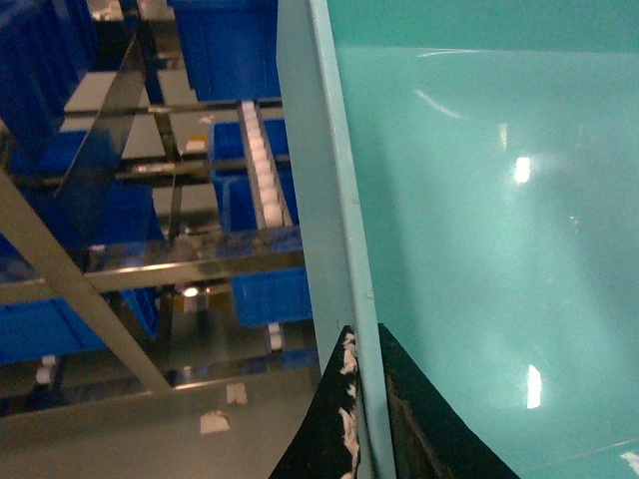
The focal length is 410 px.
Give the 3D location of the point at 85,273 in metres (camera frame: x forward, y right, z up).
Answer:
(0.418, -0.248, -0.028)

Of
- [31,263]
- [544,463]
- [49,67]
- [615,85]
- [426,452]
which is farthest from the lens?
[49,67]

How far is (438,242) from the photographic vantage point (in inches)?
7.77

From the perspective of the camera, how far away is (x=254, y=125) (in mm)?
659

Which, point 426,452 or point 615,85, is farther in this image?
point 615,85

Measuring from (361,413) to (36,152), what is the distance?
660 mm

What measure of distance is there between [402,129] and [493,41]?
80mm

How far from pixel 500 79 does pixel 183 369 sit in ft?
2.401

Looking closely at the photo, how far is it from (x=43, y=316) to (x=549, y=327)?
0.754m

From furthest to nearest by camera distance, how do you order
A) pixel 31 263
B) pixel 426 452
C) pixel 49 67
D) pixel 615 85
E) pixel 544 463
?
pixel 49 67
pixel 31 263
pixel 615 85
pixel 544 463
pixel 426 452

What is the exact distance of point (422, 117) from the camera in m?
0.212

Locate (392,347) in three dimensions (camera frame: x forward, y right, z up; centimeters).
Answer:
(8.1, 1.4, -2.0)

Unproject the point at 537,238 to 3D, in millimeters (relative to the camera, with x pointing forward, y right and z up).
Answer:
(211, 111, 5)

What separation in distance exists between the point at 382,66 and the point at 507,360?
0.161 m

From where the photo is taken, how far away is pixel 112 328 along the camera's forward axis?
1.677 ft

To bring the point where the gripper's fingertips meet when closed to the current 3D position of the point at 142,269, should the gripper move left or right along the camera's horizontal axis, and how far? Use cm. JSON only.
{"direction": "left", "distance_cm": 20.2}

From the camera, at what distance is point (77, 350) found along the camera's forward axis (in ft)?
2.458

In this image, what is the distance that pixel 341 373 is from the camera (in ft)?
0.247

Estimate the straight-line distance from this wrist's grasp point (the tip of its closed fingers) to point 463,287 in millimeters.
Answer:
111

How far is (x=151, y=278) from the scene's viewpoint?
440mm

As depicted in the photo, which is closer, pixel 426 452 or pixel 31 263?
pixel 426 452

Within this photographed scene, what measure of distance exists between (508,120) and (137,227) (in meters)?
0.859

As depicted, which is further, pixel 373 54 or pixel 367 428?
pixel 373 54

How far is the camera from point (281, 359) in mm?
796

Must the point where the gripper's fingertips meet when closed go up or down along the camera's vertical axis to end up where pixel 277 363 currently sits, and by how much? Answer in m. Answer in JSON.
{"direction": "down", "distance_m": 0.206}

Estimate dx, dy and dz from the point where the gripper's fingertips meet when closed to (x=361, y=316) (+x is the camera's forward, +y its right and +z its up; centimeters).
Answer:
(-1.9, -0.1, 0.9)

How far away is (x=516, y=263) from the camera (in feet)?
0.671
